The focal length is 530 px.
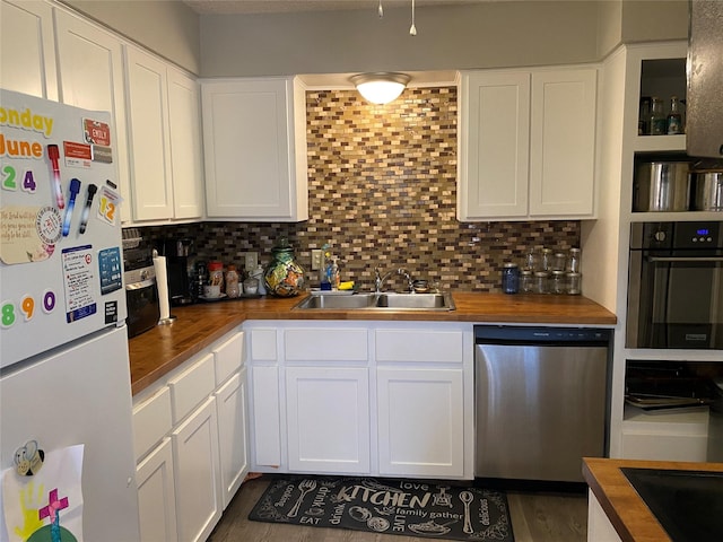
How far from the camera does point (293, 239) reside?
10.4 feet

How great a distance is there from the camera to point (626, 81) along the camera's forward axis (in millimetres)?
2314

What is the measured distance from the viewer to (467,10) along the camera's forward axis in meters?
2.61

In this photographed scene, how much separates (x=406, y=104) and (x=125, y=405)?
2.28m

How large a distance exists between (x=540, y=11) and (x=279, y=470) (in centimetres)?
262

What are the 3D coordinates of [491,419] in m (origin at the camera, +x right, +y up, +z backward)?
(0.63, -0.71, -2.54)

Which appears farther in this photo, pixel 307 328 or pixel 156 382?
pixel 307 328

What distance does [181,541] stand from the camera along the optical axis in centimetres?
191

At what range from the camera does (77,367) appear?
3.78 feet

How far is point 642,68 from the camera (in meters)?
2.44

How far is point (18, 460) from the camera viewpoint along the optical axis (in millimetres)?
966

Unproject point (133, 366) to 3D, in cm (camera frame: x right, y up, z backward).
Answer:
(-75, -31, -174)

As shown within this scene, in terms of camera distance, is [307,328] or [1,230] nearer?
[1,230]

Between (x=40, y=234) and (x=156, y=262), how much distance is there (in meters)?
1.43

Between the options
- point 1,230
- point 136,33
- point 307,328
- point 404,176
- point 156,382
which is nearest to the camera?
point 1,230

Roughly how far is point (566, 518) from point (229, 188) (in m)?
2.30

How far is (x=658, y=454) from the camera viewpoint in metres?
2.45

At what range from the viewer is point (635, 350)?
2412 mm

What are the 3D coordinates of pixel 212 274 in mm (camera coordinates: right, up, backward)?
(-831, -22, -2959)

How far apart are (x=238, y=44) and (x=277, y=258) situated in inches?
45.0

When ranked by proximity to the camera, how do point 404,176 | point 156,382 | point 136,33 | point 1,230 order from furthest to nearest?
point 404,176 > point 136,33 > point 156,382 > point 1,230

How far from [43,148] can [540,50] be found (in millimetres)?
2319
